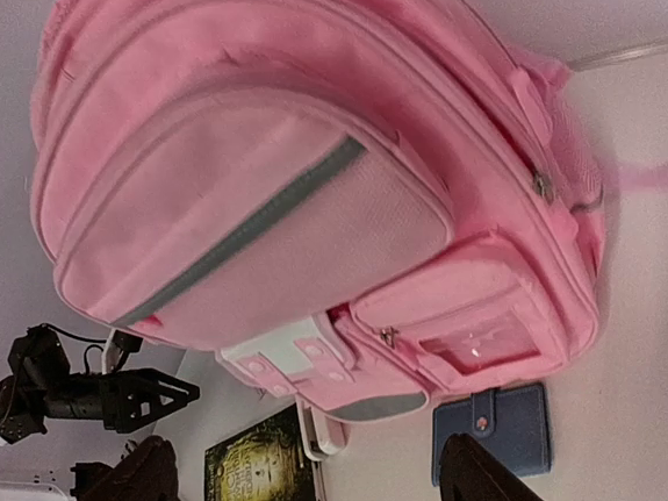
Is the surface at column 366, row 381 or is the surface at column 507, row 346 the farther one from the camera? Return JSON.
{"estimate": "surface at column 366, row 381"}
When you look at this picture and think about how far things are from the camera, which would you say is nearer, the surface at column 198, row 38 or the surface at column 486, row 192? Return JSON.
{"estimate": "surface at column 198, row 38"}
the surface at column 479, row 54 or the surface at column 208, row 392 nearer to camera
Return JSON.
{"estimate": "surface at column 479, row 54"}
How far into the scene is the surface at column 122, row 362, counting from the camera? (Unit: mm) Return JSON.
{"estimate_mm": 432}
Report the point-to-point distance between the surface at column 208, row 392 and the surface at column 122, row 362. (Unit: mm) Return JSON.
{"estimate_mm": 237}
How far is it from the surface at column 366, row 381 over to the surface at column 479, row 54? (Unit: mm) Return JSON.
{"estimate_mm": 251}
Distance of the surface at column 507, row 346 relative to the surface at column 486, row 192? (Unit: mm) Return JSON.
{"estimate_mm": 140}
